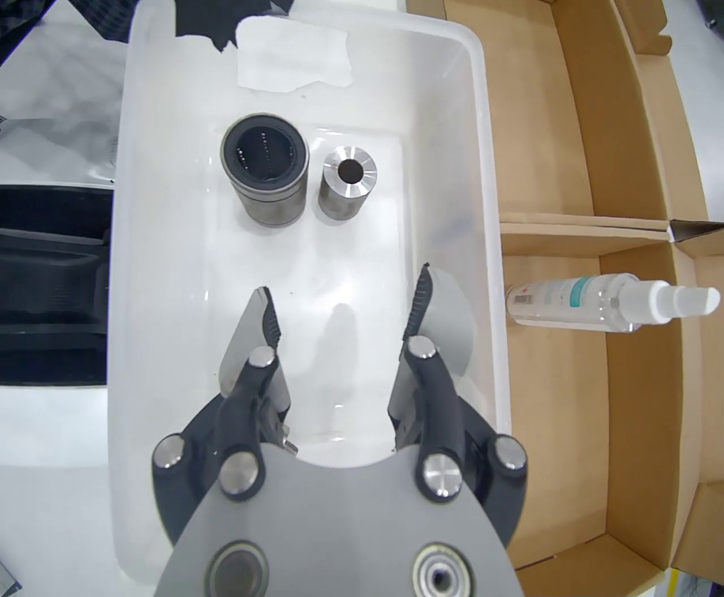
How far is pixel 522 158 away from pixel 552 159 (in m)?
0.041

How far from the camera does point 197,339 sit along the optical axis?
0.687ft

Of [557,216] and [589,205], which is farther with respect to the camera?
[589,205]

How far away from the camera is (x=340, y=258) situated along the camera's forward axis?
23.5cm

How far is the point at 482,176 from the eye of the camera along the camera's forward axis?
0.492 feet

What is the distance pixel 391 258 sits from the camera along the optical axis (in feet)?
0.795

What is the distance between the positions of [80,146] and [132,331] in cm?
50.6

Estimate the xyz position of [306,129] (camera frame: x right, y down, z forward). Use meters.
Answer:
(-0.038, -0.144, 0.237)

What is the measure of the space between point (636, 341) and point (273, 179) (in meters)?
0.366

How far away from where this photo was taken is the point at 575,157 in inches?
11.06

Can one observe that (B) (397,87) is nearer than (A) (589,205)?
Yes

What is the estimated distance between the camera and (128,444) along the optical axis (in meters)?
0.124

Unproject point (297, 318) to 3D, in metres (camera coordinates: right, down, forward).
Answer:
(-0.043, 0.023, 0.227)

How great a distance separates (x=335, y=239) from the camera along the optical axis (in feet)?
0.773

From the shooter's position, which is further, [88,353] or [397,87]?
[88,353]

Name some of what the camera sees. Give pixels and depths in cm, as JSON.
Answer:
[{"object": "black-bored cylindrical bearing", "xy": [264, 169], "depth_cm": 18.3}, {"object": "smaller silver bushing", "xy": [347, 181], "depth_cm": 19.3}, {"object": "white spray bottle", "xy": [593, 302], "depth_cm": 18.5}]

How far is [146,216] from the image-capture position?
0.143 m

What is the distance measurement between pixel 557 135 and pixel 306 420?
39.2 centimetres
